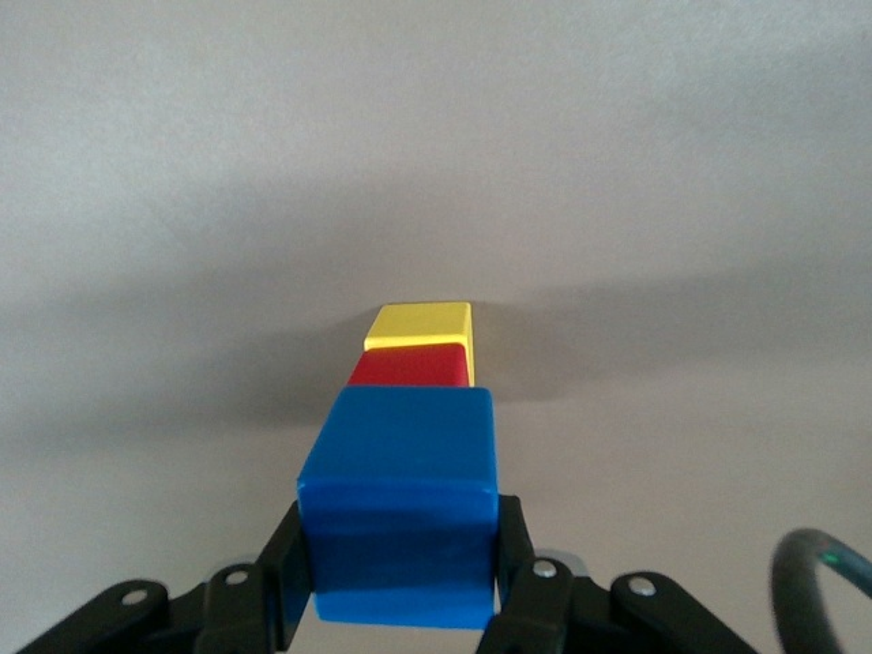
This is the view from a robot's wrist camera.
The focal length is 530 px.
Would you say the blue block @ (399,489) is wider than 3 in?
No.
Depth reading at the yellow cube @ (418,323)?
10.4 in.
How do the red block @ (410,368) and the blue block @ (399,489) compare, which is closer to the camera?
The blue block.
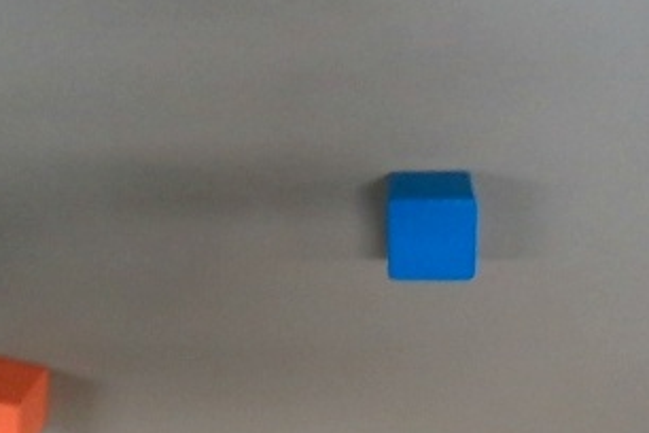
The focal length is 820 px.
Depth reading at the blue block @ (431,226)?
18.0 in.
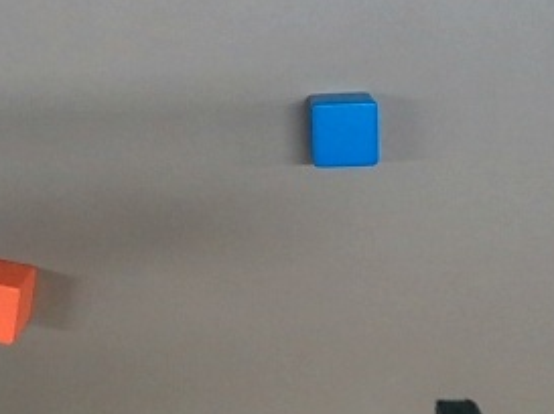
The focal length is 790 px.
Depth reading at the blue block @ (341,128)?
23.3 in.
